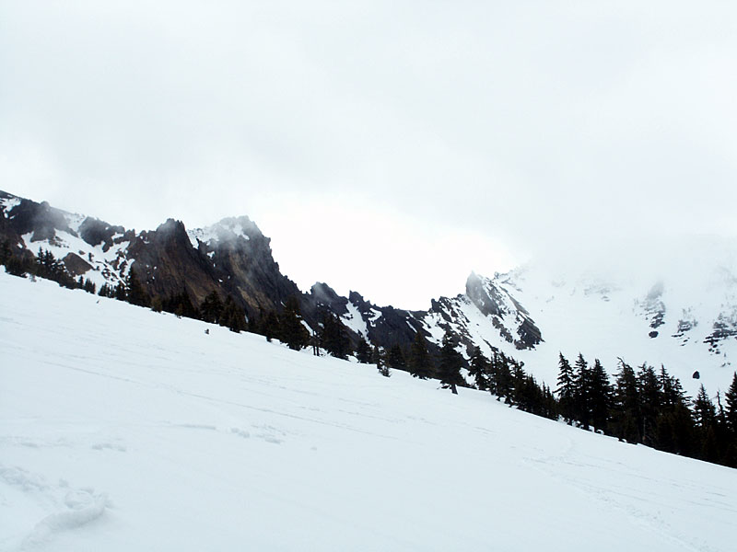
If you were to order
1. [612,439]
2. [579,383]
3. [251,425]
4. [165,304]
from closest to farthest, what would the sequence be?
[251,425]
[612,439]
[579,383]
[165,304]

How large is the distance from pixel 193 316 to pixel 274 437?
204 ft

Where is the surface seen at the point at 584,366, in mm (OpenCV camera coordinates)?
(27551, 11573, 47875)

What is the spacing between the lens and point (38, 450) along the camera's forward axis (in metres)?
4.22

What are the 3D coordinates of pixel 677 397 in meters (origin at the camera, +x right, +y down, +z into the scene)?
(41.22, 16.28, 50.06)

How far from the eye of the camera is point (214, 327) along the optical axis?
125 ft

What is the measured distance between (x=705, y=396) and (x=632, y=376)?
12221 millimetres

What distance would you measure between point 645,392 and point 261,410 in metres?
54.1

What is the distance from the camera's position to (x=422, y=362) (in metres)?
54.7

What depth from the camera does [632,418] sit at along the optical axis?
44.6 m

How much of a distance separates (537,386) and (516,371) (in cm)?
354

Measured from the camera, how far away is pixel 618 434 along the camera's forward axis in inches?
1796

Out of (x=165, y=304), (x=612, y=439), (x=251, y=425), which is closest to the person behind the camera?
(x=251, y=425)

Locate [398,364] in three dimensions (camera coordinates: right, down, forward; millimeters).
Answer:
(6216, 18457, 77938)

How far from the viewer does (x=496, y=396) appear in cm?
5800

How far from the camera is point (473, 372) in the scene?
6269 centimetres

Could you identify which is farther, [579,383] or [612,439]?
[579,383]

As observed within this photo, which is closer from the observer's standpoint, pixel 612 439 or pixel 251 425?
pixel 251 425

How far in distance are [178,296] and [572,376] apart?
6685 centimetres

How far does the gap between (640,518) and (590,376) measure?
150ft

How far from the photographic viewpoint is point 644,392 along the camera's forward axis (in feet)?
154

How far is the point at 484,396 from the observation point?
2147 inches
